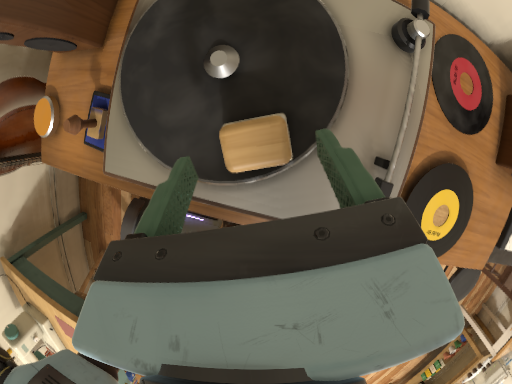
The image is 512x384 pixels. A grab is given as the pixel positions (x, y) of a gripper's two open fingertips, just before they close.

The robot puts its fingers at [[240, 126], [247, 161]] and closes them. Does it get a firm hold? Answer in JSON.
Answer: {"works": false, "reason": "too_narrow"}

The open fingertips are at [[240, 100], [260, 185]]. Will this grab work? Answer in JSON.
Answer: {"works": true}

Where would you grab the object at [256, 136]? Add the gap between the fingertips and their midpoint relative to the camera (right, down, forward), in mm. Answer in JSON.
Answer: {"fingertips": [[250, 108], [263, 174]], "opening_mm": 63, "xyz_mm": [1, -46, 199]}

